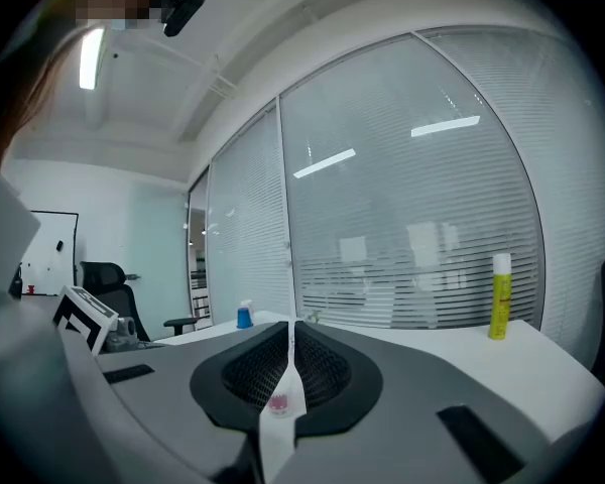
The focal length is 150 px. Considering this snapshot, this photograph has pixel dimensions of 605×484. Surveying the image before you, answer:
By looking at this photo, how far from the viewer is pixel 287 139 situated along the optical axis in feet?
2.667

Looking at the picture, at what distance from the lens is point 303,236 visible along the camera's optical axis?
72.3cm

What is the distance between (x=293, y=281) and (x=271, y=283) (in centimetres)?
15.6

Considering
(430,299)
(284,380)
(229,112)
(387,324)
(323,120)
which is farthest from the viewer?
(229,112)

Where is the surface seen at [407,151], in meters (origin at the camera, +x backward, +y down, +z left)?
(-0.461, -0.337, -0.396)

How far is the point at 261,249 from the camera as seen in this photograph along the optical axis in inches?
34.31

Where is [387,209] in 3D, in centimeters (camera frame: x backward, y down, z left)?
(-51.2, -12.0, -31.1)

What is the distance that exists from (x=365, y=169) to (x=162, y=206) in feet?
7.912

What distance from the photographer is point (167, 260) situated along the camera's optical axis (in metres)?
1.584

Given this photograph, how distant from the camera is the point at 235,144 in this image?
1186 mm

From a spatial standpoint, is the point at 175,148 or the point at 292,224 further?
the point at 175,148

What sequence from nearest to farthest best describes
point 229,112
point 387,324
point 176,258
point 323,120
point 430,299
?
point 430,299 < point 387,324 < point 323,120 < point 229,112 < point 176,258

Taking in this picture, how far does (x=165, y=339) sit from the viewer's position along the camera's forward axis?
0.401 metres

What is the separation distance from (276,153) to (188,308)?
218.4 centimetres

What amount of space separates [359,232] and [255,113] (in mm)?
1267

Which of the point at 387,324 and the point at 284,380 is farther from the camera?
the point at 387,324

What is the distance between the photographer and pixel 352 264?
584 millimetres

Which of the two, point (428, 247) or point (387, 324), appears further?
point (387, 324)

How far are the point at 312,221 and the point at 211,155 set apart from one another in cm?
157.6

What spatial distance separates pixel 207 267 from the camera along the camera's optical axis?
4.331 feet

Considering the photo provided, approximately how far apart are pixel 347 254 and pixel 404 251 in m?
0.215

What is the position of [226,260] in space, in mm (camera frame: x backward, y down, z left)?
(-1102, 145, 593)

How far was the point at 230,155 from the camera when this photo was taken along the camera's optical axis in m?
1.214
